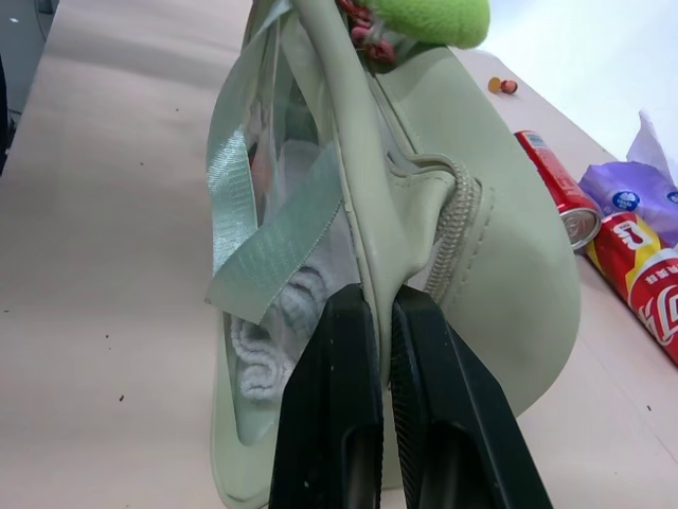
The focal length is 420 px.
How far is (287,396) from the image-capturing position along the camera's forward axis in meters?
0.067

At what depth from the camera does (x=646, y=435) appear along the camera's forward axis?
10.63 inches

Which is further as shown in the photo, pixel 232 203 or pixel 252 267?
pixel 232 203

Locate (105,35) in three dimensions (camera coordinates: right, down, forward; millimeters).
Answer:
(-232, -223, 421)

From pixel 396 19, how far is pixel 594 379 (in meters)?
0.275

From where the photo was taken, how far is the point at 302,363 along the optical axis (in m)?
0.071

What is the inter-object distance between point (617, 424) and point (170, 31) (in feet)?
1.840

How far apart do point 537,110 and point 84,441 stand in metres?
0.776

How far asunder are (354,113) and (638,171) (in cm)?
41.0

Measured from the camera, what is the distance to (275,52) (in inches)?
6.97

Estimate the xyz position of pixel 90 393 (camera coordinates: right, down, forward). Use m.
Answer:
(-0.108, 0.062, 0.185)

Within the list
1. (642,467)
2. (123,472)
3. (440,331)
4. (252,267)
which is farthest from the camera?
(642,467)

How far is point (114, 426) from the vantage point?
17.8cm

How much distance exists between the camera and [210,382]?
20.5 cm

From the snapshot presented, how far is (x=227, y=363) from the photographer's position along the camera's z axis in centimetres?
21.0

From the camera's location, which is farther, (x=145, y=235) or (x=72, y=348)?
(x=145, y=235)

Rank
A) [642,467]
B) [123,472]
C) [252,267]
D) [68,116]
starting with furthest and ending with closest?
[68,116] > [642,467] > [123,472] > [252,267]

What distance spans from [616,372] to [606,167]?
0.232 m

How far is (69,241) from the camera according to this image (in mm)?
238

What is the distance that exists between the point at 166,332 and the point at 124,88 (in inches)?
10.17

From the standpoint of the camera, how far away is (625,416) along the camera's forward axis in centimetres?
27.6

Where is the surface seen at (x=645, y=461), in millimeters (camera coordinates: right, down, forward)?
(191, 127, 254)

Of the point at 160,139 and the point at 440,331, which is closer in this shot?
the point at 440,331
